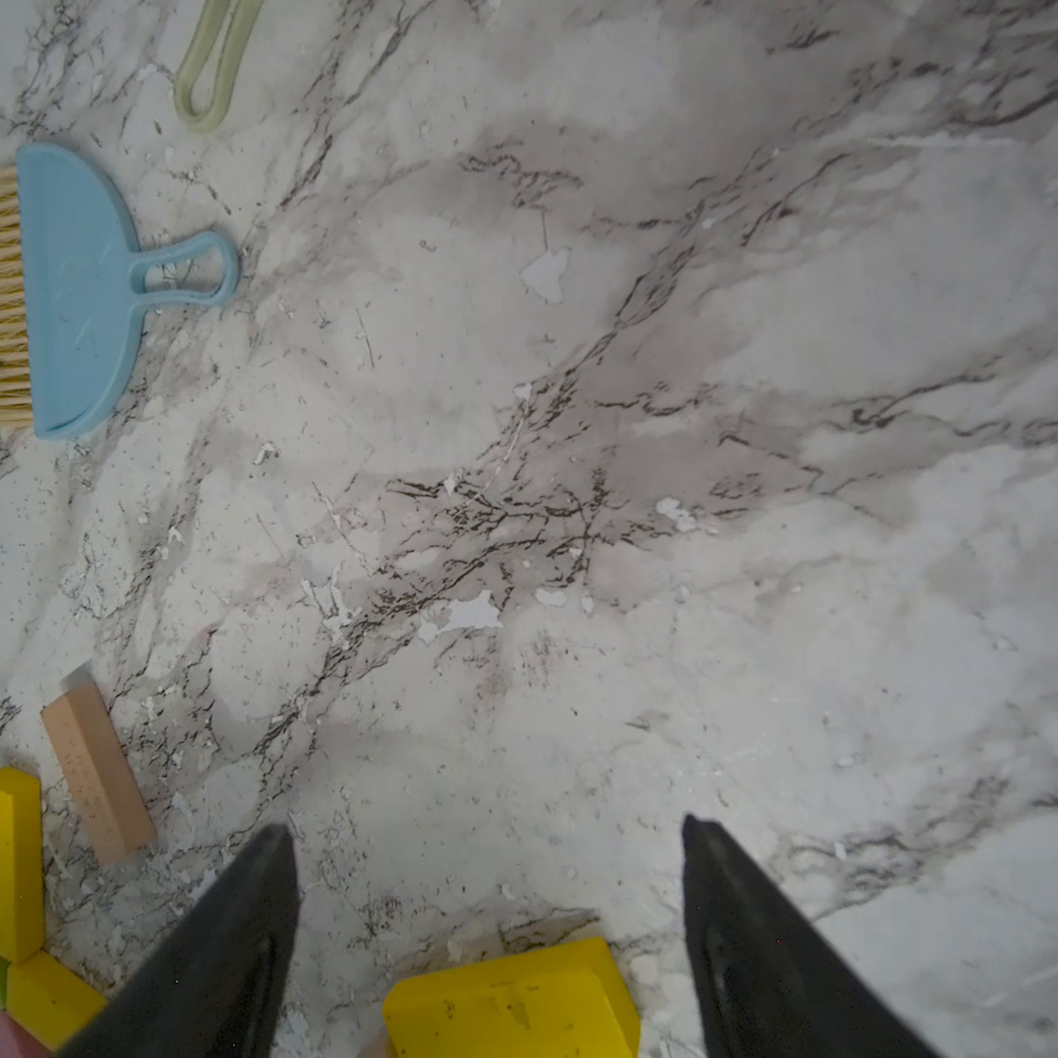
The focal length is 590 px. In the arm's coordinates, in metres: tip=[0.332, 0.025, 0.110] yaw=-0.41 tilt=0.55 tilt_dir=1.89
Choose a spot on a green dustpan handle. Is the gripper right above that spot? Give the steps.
Green dustpan handle: pixel (211, 71)
Where the gripper would land: (600, 673)
Offset right in the image ≈ -0.153 m
Offset up in the image ≈ 0.205 m
Image right, in the arm's axes = (cos(yaw), sin(yaw)) = (cos(-0.41), sin(-0.41)) = (0.917, -0.399)
Image up, in the arm's axes = (-sin(yaw), cos(yaw)) = (0.399, 0.917)
Move = offset right × image right + offset up × image up = -0.153 × (0.917, -0.399) + 0.205 × (0.399, 0.917) = (-0.059, 0.249) m
Goal = tip + move = (0.332, 0.025) + (-0.059, 0.249) = (0.273, 0.274) m
Distance to move = √((-0.059)² + 0.249²) = 0.256 m
Lined up (within 0.02 m)? 0.256 ≥ 0.02, so no
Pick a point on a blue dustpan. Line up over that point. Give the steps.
Blue dustpan: pixel (79, 285)
Where the gripper would land: (600, 673)
Offset right in the image ≈ -0.229 m
Offset up in the image ≈ 0.137 m
Image right, in the arm's axes = (cos(yaw), sin(yaw)) = (cos(-0.41), sin(-0.41)) = (0.917, -0.399)
Image up, in the arm's axes = (-sin(yaw), cos(yaw)) = (0.399, 0.917)
Move = offset right × image right + offset up × image up = -0.229 × (0.917, -0.399) + 0.137 × (0.399, 0.917) = (-0.155, 0.217) m
Goal = tip + move = (0.332, 0.025) + (-0.155, 0.217) = (0.177, 0.242) m
Distance to move = √((-0.155)² + 0.217²) = 0.267 m
Lined up before the move (within 0.02 m)? 0.267 ≥ 0.02, so no
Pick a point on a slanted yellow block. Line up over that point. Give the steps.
Slanted yellow block: pixel (5, 863)
Where the gripper would land: (600, 673)
Offset right in the image ≈ -0.302 m
Offset up in the image ≈ -0.127 m
Image right, in the arm's axes = (cos(yaw), sin(yaw)) = (cos(-0.41), sin(-0.41)) = (0.917, -0.399)
Image up, in the arm's axes = (-sin(yaw), cos(yaw)) = (0.399, 0.917)
Move = offset right × image right + offset up × image up = -0.302 × (0.917, -0.399) + (-0.127) × (0.399, 0.917) = (-0.328, 0.004) m
Goal = tip + move = (0.332, 0.025) + (-0.328, 0.004) = (0.004, 0.029) m
Distance to move = √((-0.328)² + 0.004²) = 0.328 m
Lined up before the move (within 0.02 m)? 0.328 ≥ 0.02, so no
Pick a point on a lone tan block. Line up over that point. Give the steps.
Lone tan block: pixel (100, 772)
Where the gripper would land: (600, 673)
Offset right in the image ≈ -0.227 m
Offset up in the image ≈ -0.068 m
Image right, in the arm's axes = (cos(yaw), sin(yaw)) = (cos(-0.41), sin(-0.41)) = (0.917, -0.399)
Image up, in the arm's axes = (-sin(yaw), cos(yaw)) = (0.399, 0.917)
Move = offset right × image right + offset up × image up = -0.227 × (0.917, -0.399) + (-0.068) × (0.399, 0.917) = (-0.235, 0.028) m
Goal = tip + move = (0.332, 0.025) + (-0.235, 0.028) = (0.097, 0.053) m
Distance to move = √((-0.235)² + 0.028²) = 0.237 m
Lined up before the move (within 0.02 m)? 0.237 ≥ 0.02, so no
